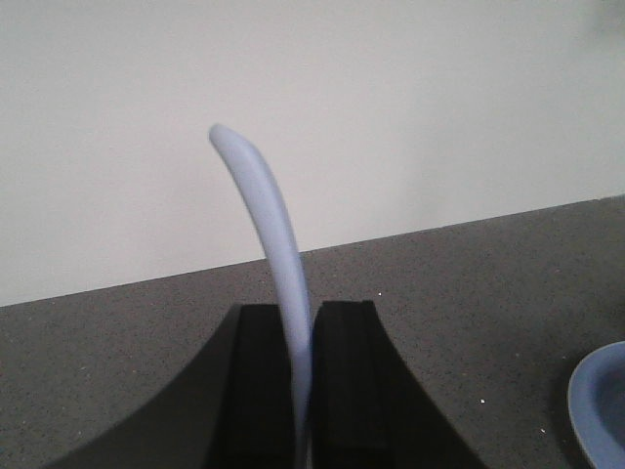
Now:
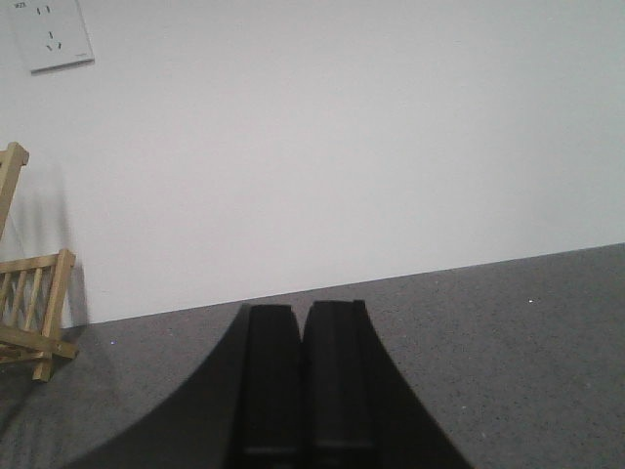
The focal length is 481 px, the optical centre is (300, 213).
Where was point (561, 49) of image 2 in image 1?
[420, 47]
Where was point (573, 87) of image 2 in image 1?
[427, 85]
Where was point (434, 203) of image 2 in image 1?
[293, 192]
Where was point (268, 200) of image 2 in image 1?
[112, 191]
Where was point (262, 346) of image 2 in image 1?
on the gripper
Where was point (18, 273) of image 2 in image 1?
out of view
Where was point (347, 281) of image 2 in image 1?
[204, 268]
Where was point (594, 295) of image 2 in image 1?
[426, 286]
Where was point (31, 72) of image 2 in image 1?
out of view
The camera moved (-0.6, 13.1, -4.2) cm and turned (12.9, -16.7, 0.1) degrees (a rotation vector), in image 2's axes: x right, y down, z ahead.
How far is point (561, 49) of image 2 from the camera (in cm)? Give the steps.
Same point in image 1: (420, 47)
Lens distortion: small
Without the rotation = (420, 47) rotated by (-12.9, 16.7, -0.1) degrees = (574, 149)
Shift in y = 149 − 49 = 100 px
Pixels from centre = 149 − 213 = -64 px
Depth = (focal length × move down − pixels from centre × move ahead) ÷ shift = (481 × 13.1 − (-64) × (-4.2)) ÷ 100 = (6301.1 − 268.8) ÷ 100 = 6032.3 ÷ 100 = 60.3 cm
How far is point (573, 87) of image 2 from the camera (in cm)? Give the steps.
Same point in image 1: (427, 85)
Lens distortion: small
Without the rotation = (427, 85) rotated by (-12.9, 16.7, -0.1) degrees = (587, 187)
Shift in y = 187 − 87 = 100 px
Pixels from centre = 187 − 213 = -26 px
Depth = (focal length × move down − pixels from centre × move ahead) ÷ shift = (481 × 13.1 − (-26) × (-4.2)) ÷ 100 = (6301.1 − 109.2) ÷ 100 = 6191.9 ÷ 100 = 61.9 cm
